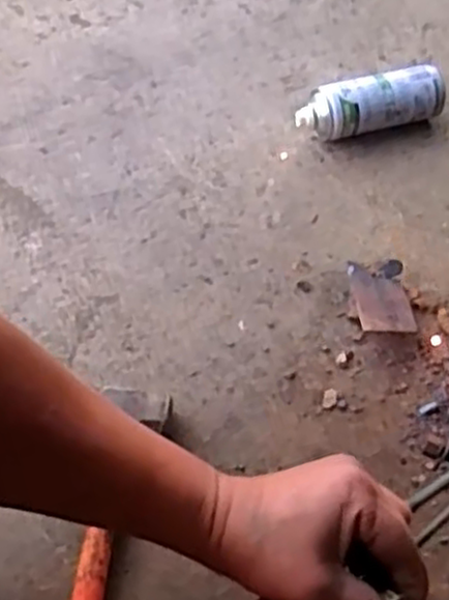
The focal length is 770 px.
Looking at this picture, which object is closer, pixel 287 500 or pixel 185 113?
pixel 287 500

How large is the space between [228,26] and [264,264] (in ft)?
1.193

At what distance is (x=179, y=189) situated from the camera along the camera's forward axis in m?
0.903

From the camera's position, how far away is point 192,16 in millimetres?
1023

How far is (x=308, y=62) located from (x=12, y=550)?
2.250 feet

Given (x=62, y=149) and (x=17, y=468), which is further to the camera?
(x=62, y=149)

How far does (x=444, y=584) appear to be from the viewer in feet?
2.300

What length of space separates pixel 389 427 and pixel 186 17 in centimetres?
60.4

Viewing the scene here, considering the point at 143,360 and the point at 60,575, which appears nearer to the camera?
the point at 60,575

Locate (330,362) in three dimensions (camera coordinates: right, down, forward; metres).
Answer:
(0.112, 0.066, 0.804)

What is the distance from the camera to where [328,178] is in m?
0.926

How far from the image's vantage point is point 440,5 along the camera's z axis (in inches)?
42.13

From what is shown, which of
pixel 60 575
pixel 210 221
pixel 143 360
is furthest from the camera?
pixel 210 221

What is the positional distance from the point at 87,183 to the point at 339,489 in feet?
1.909

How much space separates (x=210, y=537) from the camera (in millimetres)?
418

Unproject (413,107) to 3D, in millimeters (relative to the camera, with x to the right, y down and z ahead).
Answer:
(228, -232, 917)

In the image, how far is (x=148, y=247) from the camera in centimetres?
86.1

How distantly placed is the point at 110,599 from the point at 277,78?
2.138ft

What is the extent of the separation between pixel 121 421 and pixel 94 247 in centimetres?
48.3

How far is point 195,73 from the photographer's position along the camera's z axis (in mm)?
984

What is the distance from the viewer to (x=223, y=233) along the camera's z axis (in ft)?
2.866

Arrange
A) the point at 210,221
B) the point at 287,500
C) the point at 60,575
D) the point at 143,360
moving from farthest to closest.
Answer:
the point at 210,221
the point at 143,360
the point at 60,575
the point at 287,500

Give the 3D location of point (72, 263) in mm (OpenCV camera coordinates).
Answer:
(-165, -40, 845)
